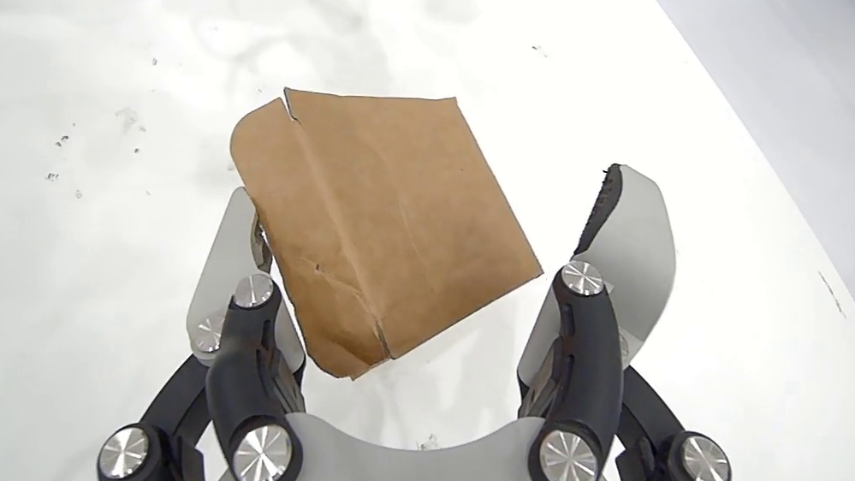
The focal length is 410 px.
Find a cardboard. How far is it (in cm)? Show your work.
Position in the image: (390, 225)
Edges: (314, 93), (436, 333)
Apparent size = sqrt((436 - 314)^2 + (333 - 93)^2) = 269 px
True size: about 7.8 cm
Distance from the camera = focal length * true size / apparent size = 410 * 7.8 / 269 = 11.9 cm
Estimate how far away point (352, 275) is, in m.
0.10
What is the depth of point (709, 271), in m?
0.26
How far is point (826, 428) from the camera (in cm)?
24.1
